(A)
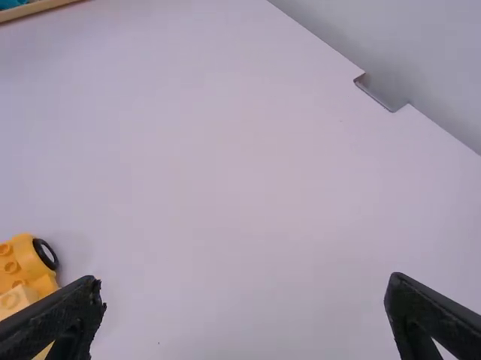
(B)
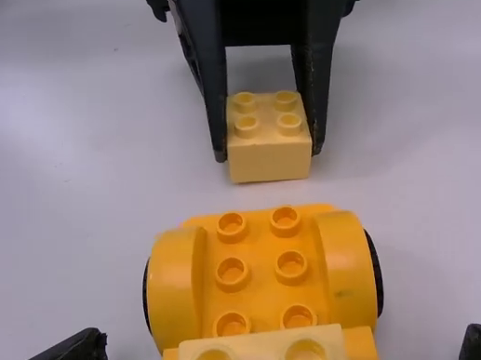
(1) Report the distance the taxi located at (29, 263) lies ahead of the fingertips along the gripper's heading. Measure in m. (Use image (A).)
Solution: 0.088 meters.
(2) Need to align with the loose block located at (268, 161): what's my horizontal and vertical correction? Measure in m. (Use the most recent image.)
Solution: Left: 0.006 meters, up: 0.029 meters.
